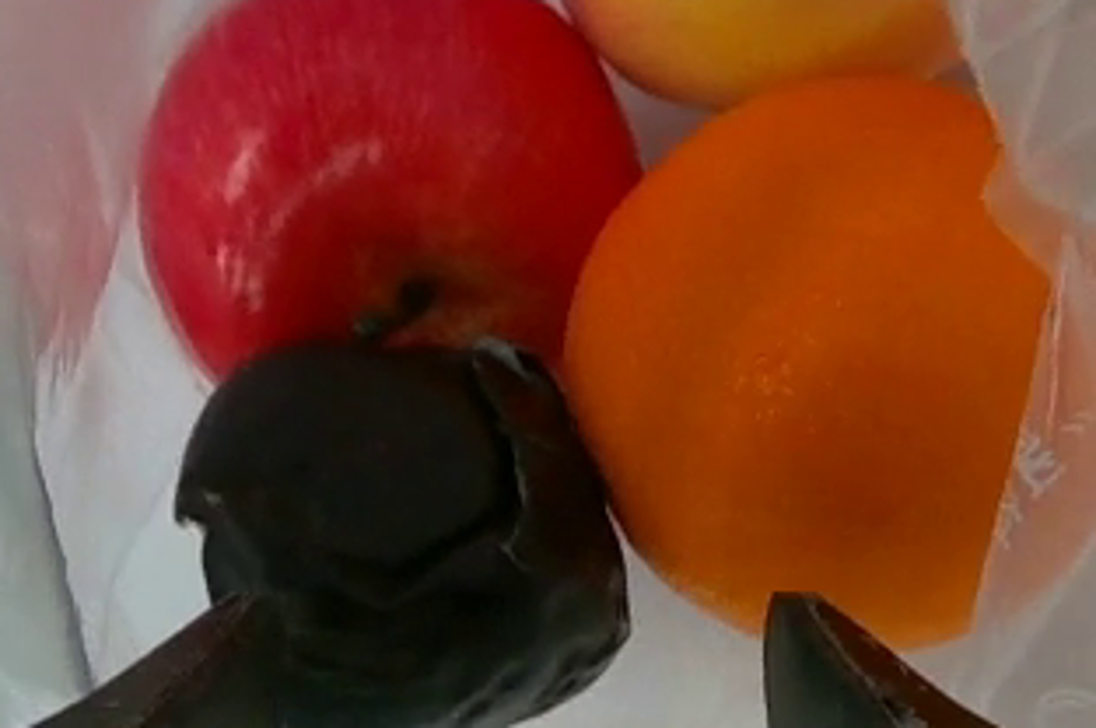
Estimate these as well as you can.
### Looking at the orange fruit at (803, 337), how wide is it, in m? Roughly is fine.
0.06 m

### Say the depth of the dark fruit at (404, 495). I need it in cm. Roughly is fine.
16 cm

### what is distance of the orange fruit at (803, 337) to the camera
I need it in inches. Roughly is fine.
6 in

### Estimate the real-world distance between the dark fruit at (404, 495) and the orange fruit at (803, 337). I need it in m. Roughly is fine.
0.05 m

